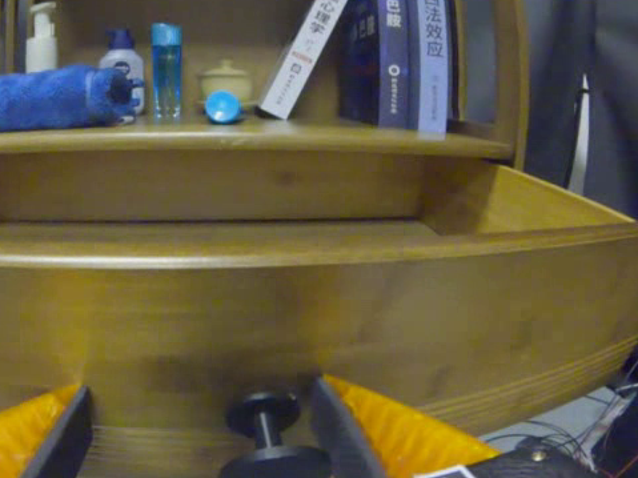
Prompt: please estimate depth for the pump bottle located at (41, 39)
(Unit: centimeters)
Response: approximately 41.2 cm

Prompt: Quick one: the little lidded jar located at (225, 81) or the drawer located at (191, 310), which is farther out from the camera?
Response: the little lidded jar

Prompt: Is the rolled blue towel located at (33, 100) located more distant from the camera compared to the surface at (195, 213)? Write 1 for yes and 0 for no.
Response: 0

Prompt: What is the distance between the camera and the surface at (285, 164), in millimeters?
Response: approximately 443 mm

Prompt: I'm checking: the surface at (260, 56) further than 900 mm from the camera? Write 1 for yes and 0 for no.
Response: 0

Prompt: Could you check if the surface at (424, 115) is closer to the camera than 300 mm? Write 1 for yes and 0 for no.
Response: 0

